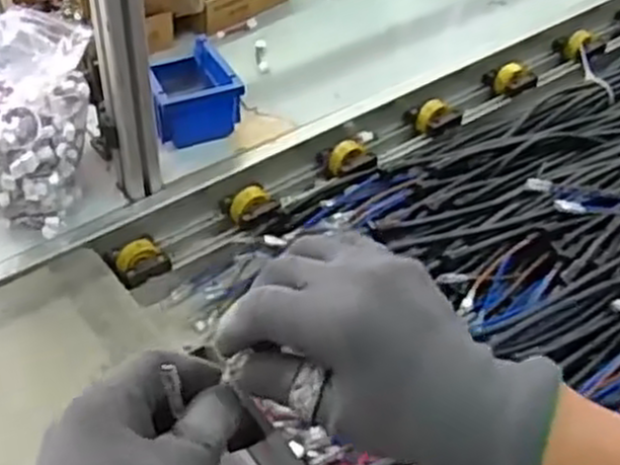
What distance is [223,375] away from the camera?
1.264 ft

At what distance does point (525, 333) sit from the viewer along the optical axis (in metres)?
0.82

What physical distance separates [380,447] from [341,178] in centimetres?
62.2

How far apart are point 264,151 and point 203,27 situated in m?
0.28

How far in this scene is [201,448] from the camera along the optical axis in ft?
1.13

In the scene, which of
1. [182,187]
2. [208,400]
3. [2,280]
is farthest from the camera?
[182,187]

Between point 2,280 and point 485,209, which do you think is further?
point 485,209

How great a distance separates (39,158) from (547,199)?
0.57 metres

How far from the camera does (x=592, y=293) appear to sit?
839 mm

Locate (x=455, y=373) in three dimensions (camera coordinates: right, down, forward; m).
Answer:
(0.059, 0.058, 0.351)

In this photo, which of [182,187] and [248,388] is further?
[182,187]

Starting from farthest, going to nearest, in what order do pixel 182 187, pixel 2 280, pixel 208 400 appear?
pixel 182 187
pixel 2 280
pixel 208 400

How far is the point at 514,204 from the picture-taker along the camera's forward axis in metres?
0.95

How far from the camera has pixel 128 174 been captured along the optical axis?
836mm

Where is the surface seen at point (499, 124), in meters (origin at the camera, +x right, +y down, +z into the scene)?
(0.244, -0.145, 1.070)

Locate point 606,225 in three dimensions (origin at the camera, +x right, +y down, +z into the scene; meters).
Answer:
(0.320, -0.011, 0.923)

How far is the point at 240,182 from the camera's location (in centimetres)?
93.8

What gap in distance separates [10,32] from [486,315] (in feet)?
1.86

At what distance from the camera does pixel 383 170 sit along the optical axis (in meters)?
0.96

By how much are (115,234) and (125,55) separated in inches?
8.40

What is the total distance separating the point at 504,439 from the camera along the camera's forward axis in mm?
340

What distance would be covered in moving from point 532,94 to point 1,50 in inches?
27.39

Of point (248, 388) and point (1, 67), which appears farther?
point (1, 67)
